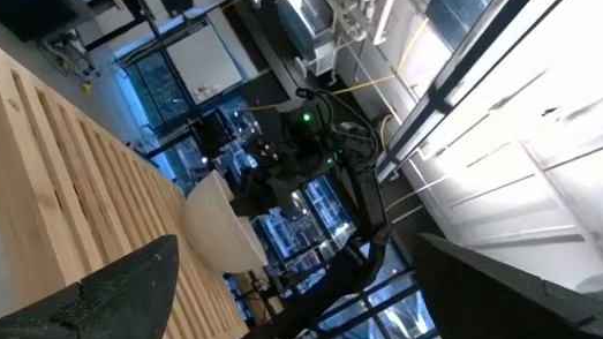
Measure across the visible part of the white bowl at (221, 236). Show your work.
Actual span ≈ 13.6 cm
Opposite edges: (193, 188), (243, 271)
Apparent span = √((243 − 193)² + (271 − 188)²) = 97 px
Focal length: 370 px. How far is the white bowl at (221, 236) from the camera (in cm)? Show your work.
Depth = focal length × actual span / apparent span = 370 × 13.6 / 97 = 51.9 cm
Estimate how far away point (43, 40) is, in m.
3.50
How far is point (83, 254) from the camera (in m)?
0.23
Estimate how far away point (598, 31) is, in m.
1.97
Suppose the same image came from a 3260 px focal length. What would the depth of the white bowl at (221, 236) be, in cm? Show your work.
Depth = focal length × actual span / apparent span = 3260 × 13.6 / 97 = 457.1 cm
